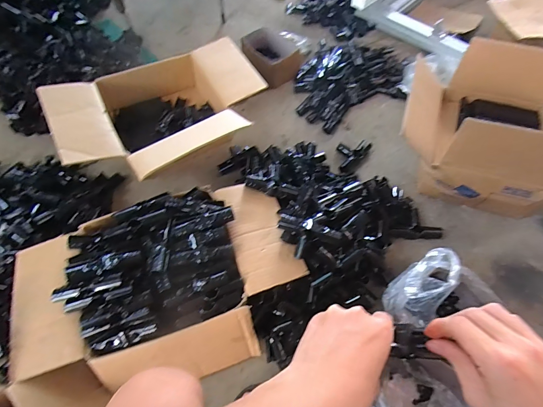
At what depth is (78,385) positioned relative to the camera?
56.3 cm

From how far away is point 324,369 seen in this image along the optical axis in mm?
251

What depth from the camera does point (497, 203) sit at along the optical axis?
2.649 feet

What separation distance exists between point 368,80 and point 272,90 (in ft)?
1.153

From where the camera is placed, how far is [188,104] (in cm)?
100.9

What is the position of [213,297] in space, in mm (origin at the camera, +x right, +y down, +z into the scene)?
(-113, 184, 598)

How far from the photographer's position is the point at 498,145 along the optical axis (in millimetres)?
717

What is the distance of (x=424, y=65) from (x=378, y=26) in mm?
601

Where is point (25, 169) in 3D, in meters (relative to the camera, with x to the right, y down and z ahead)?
(-0.698, -0.095, 0.863)

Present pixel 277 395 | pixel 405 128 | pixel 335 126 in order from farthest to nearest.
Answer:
pixel 335 126
pixel 405 128
pixel 277 395

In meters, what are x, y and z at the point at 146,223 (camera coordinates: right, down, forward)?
(-0.265, 0.042, 0.645)

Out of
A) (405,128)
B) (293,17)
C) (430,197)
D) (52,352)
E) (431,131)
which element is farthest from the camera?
(293,17)

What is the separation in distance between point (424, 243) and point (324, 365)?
0.664 metres

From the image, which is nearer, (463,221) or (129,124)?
(463,221)

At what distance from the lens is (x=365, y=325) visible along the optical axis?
0.276 metres

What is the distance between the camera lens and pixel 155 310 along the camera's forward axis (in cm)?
58.4

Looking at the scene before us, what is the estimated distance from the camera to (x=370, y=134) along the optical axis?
39.74 inches

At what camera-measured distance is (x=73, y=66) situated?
992 millimetres

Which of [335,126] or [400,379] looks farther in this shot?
[335,126]

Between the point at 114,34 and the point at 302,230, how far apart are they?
1224mm

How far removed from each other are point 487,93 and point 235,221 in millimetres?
843

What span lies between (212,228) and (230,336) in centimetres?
22.3
